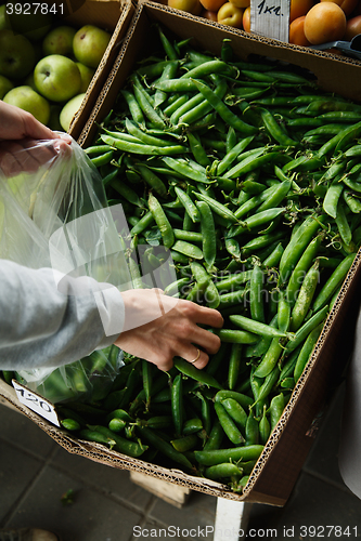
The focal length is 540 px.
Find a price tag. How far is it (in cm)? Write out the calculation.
Location: (36, 403)
Opposite edges: (12, 383), (60, 424)
Span in pixels = sqrt((60 - 12)**2 + (424 - 383)**2) = 63 px
True span ~ 6.7 cm
Depth = focal length * true span / span in pixels = 540 * 6.7 / 63 = 57.4 cm
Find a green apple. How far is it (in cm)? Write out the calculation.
Location: (57, 78)
Opposite edges: (40, 61), (74, 95)
Span in pixels = sqrt((74 - 40)**2 + (95 - 61)**2) = 48 px
True span ~ 6.9 cm
Depth = focal length * true span / span in pixels = 540 * 6.9 / 48 = 77.6 cm
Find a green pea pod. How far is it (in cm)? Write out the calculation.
Location: (298, 246)
Opposite edges: (280, 281), (314, 215)
Span in pixels = sqrt((314 - 280)**2 + (281 - 215)**2) = 74 px
True span ~ 8.5 cm
Depth = focal length * true span / span in pixels = 540 * 8.5 / 74 = 62.0 cm
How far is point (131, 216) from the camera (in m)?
0.688
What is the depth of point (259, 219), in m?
0.633
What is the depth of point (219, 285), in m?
0.622
